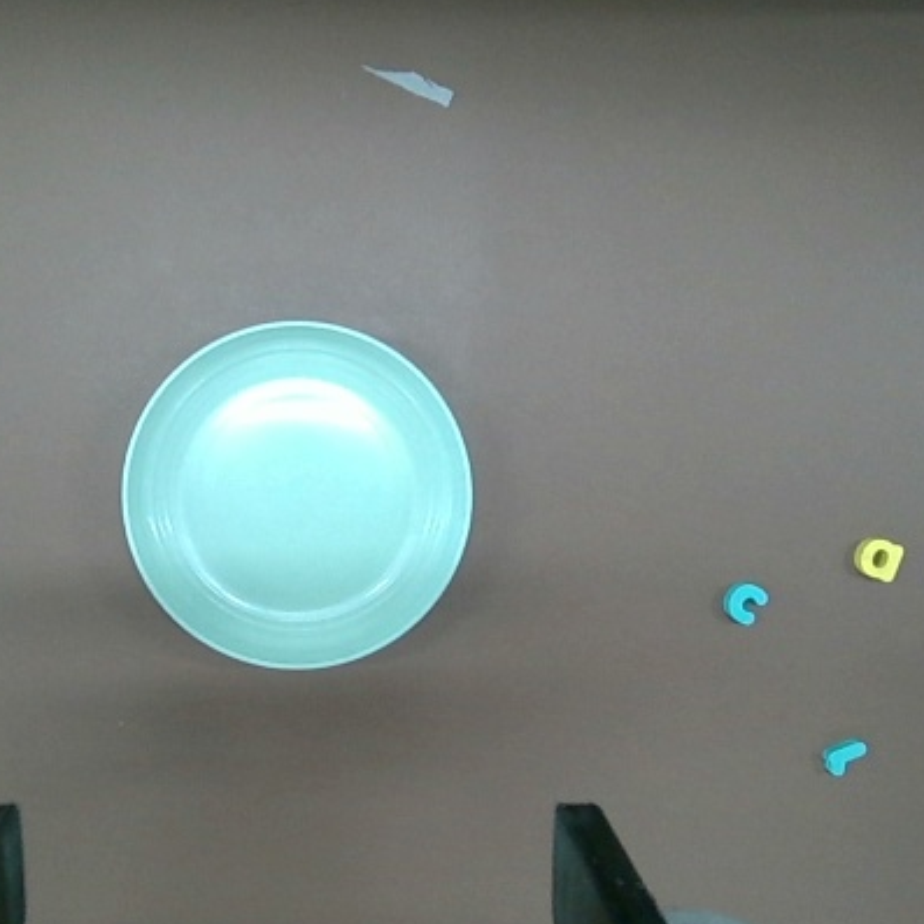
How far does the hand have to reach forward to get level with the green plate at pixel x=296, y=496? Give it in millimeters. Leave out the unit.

367

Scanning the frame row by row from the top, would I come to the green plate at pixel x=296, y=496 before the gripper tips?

yes

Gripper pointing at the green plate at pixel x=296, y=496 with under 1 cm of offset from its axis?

no

